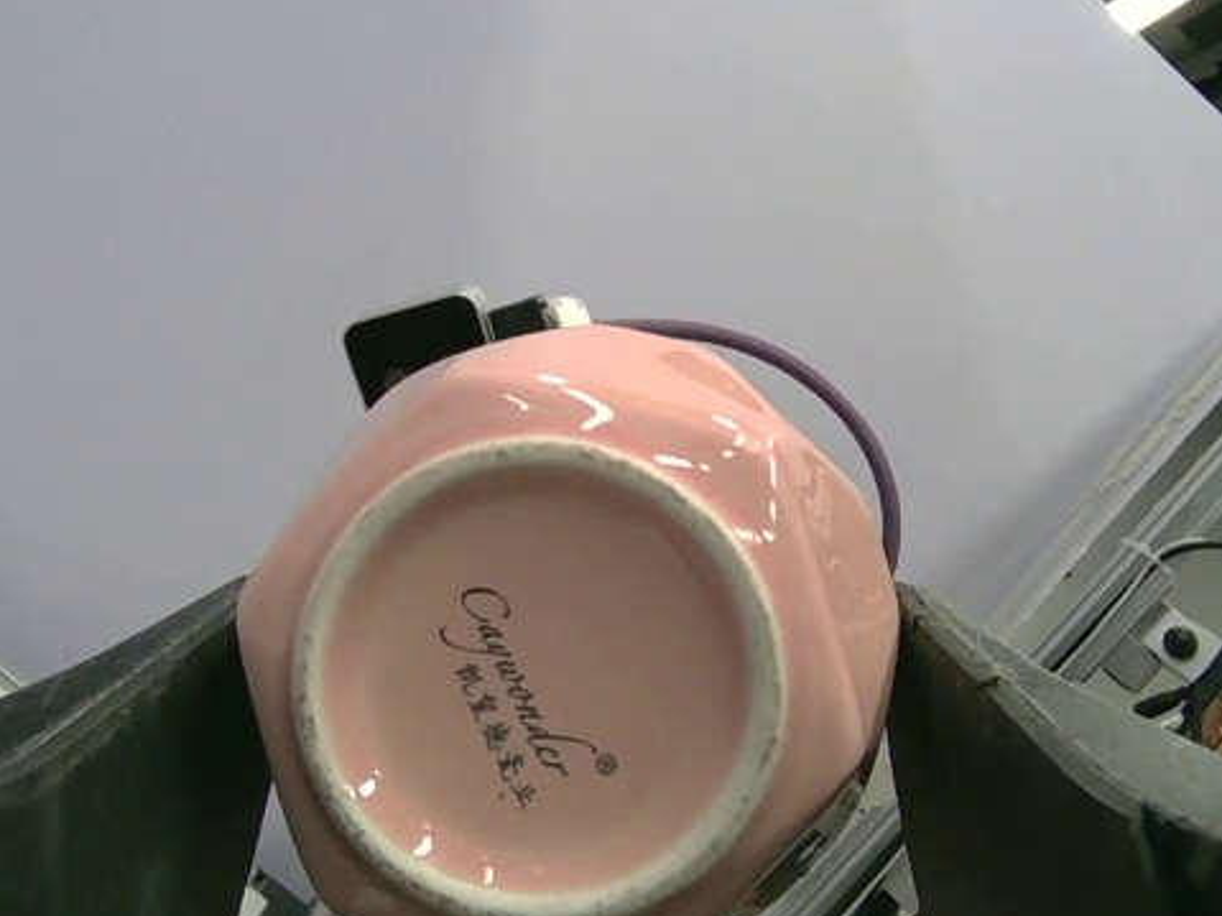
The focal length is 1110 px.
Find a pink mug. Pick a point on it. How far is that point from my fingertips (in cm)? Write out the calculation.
Where the fingertips would meet: at (586, 601), depth ≈ 14.9 cm
Pink mug: at (572, 616), depth ≈ 10.3 cm
Ahead = object depth - fingertip depth = 10.3 - 14.9 = -4.6 cm
Right of the fingertips ≈ 0.0 cm
Down from the fingertips ≈ -0.4 cm
Distance = √(ahead² + right² + down²) = √((-4.6)² + 0.0² + (-0.4)²) = 4.6 cm
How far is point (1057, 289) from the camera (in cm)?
86.9
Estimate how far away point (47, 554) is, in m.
0.843
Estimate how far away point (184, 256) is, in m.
0.826
